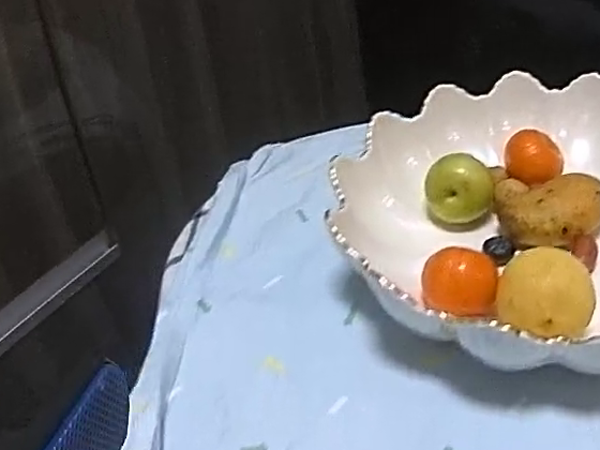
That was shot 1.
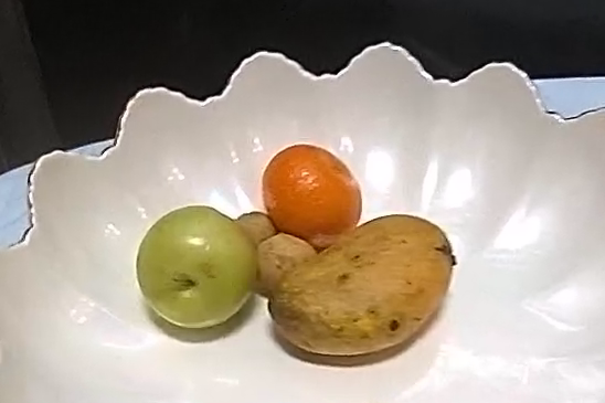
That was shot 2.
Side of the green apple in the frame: left.
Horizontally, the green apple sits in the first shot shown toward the right.
